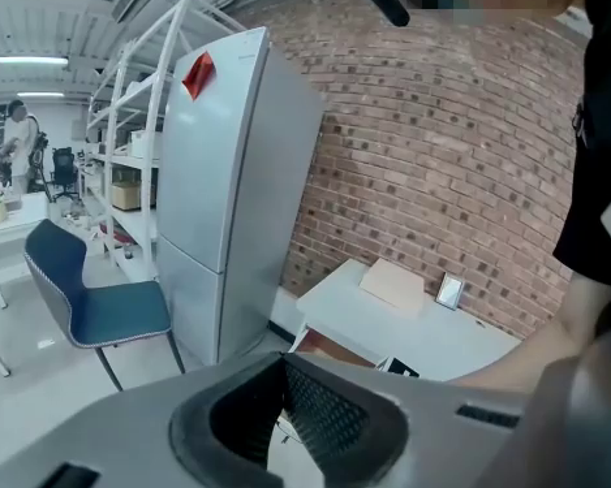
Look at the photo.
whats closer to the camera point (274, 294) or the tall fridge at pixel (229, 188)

tall fridge at pixel (229, 188)

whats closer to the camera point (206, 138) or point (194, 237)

point (206, 138)

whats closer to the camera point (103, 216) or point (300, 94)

point (300, 94)

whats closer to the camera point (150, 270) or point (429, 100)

point (429, 100)

